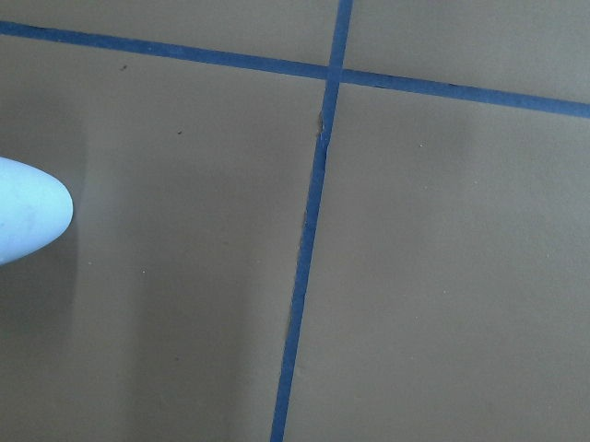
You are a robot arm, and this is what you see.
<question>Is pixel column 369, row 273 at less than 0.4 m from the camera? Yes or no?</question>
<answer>yes</answer>
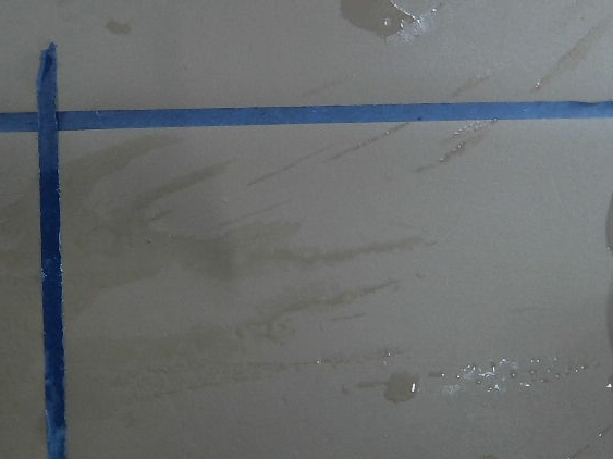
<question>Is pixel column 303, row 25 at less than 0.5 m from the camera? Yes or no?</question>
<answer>yes</answer>
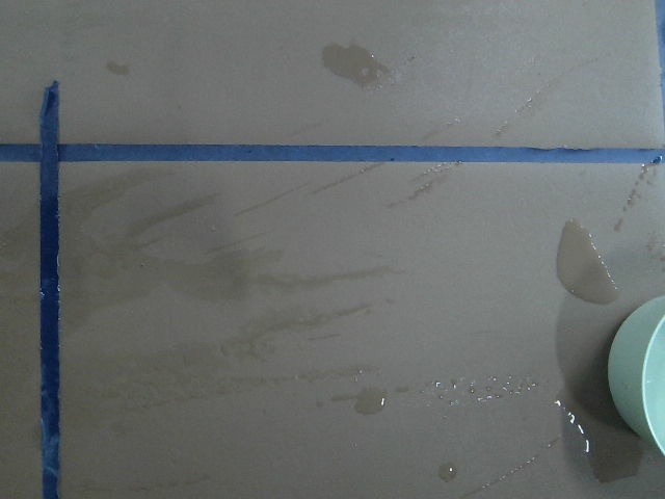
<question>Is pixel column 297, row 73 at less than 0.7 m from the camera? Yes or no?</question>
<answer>yes</answer>
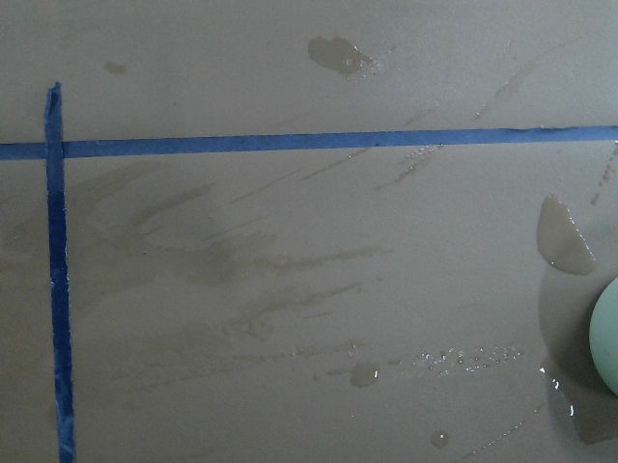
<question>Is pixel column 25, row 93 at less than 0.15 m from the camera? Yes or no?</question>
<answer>no</answer>
